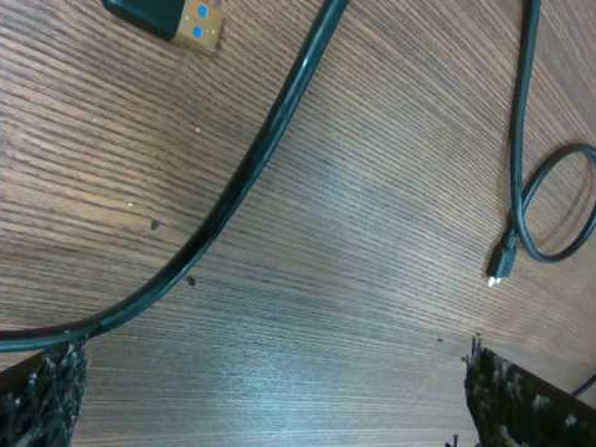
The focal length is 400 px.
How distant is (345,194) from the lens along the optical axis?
17.5 centimetres

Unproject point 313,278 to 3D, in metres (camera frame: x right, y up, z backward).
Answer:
(0.007, -0.025, -0.185)

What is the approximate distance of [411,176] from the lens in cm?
19.2

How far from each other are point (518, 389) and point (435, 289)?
6.49 inches

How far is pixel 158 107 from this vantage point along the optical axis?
0.12 m

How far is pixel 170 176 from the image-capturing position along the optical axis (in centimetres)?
13.3

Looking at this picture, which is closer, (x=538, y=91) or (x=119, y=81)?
(x=119, y=81)

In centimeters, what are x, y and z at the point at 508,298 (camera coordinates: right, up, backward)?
(15.0, -5.3, -29.1)

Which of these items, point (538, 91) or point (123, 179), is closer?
point (123, 179)

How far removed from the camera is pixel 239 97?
135 mm

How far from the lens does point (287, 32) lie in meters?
0.14

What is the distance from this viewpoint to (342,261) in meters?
0.19

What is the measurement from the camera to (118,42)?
0.11 meters

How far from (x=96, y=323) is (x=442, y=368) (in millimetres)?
246

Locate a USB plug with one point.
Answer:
(165,15)

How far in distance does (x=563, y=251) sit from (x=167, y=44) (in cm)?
28.8

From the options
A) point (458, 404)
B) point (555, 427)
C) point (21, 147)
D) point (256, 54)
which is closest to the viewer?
point (555, 427)

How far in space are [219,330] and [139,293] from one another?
68mm
